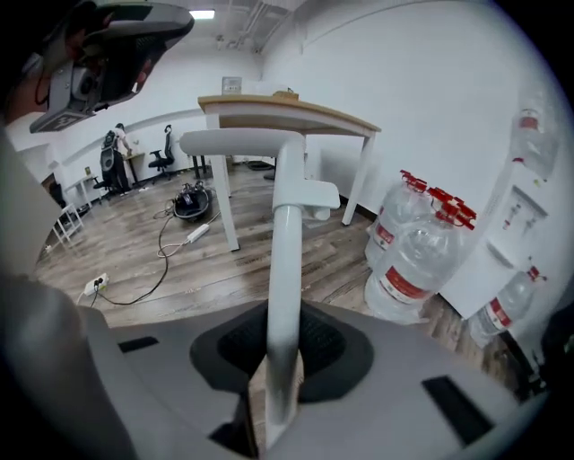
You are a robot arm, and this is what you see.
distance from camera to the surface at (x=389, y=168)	86.4 centimetres
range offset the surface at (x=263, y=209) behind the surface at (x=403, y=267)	82.6 centimetres
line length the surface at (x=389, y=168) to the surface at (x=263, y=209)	111.9 centimetres
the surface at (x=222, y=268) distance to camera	65.2 centimetres
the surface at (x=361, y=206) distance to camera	120.5 centimetres
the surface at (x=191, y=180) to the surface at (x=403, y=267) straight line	282.4 centimetres
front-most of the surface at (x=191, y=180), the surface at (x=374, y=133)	The surface at (x=374, y=133)
